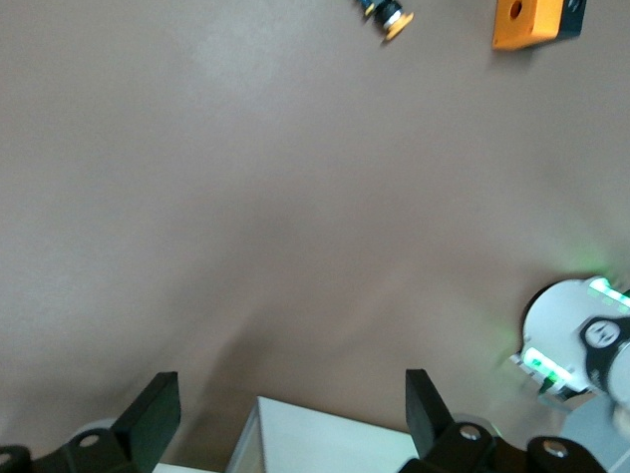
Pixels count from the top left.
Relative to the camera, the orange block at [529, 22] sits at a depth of 17.4 inches.
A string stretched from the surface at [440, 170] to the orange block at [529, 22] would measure 7.8 inches.
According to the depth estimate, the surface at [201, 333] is 20.9 inches from the camera.
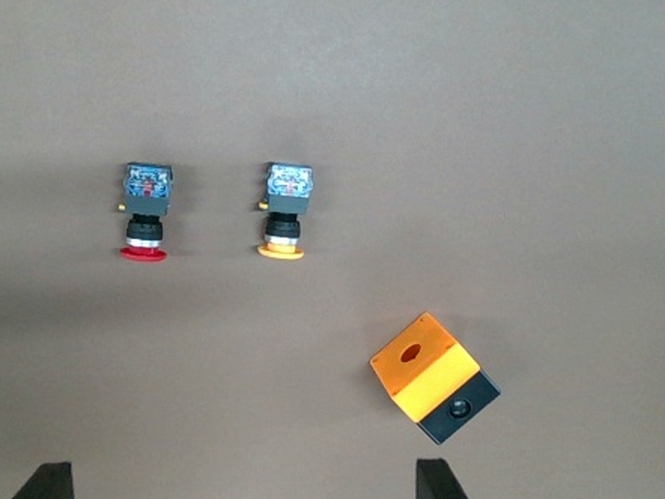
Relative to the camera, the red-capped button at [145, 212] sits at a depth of 17.7 inches.
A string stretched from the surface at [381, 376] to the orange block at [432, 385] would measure 2.0 inches.
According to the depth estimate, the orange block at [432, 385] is 19.0 inches from the camera.
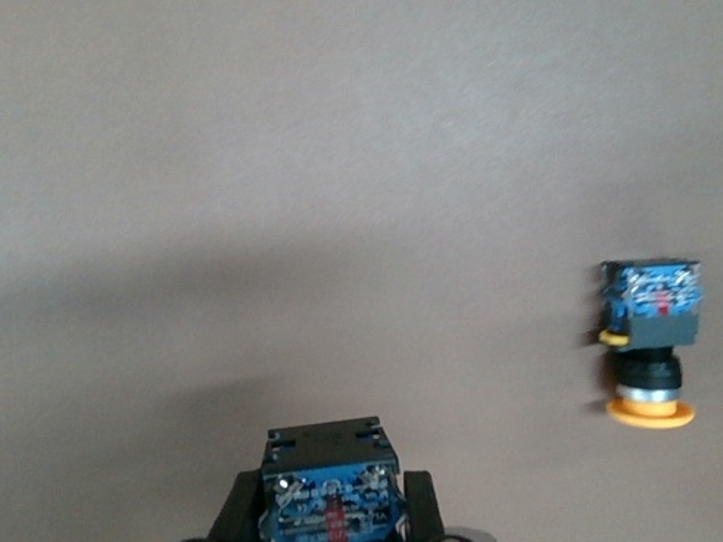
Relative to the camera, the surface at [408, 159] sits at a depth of 10.6 inches.
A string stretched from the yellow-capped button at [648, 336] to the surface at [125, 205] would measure 9.8 inches.
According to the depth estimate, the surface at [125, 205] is 10.5 inches from the camera.
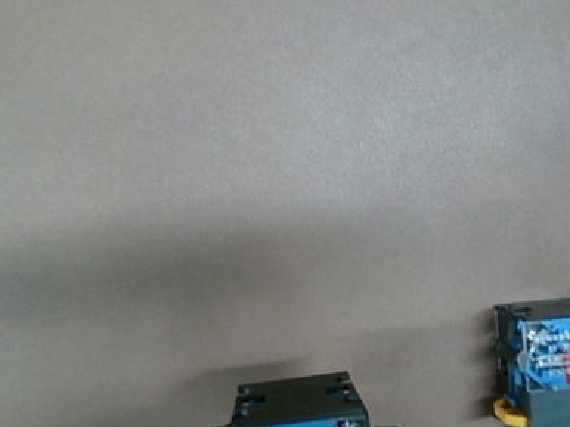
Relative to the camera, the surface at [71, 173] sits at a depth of 7.9 inches.
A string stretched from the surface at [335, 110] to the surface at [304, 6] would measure 1.4 inches.
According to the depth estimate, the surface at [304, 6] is 7.8 inches from the camera.
